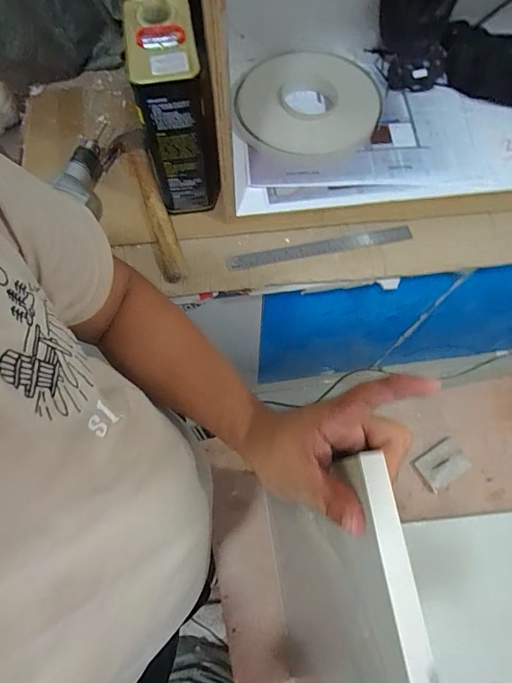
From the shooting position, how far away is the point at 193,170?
2.038 ft

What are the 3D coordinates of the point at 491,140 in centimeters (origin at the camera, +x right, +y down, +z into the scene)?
(43.7, -37.3, 75.2)

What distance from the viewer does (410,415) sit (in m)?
0.919

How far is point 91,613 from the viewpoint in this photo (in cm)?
23.1

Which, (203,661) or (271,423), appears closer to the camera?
(271,423)

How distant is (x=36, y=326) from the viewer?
237mm

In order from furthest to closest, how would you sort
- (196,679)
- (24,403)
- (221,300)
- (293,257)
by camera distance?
(196,679) > (221,300) > (293,257) > (24,403)

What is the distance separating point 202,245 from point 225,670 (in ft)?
3.567

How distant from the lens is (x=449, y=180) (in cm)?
72.2

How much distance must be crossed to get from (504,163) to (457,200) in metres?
0.119

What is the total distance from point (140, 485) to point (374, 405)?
17.8 cm

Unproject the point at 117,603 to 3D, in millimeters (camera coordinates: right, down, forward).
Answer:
(-90, 170, 250)

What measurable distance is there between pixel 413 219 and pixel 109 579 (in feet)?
2.314

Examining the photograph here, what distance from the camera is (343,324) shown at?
972mm

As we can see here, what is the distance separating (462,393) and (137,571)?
33.80 inches

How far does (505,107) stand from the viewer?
79.1cm

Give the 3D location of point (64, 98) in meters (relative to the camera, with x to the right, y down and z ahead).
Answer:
(-0.388, -0.491, 0.809)

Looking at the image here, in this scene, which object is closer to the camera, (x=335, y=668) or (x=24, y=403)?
(x=24, y=403)

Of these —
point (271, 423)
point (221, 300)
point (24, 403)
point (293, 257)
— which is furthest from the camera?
point (221, 300)

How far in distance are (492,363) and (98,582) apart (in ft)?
5.381

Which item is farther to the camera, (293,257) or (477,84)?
(477,84)

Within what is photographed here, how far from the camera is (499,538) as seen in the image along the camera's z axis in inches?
33.53

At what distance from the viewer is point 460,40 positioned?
80.3 cm
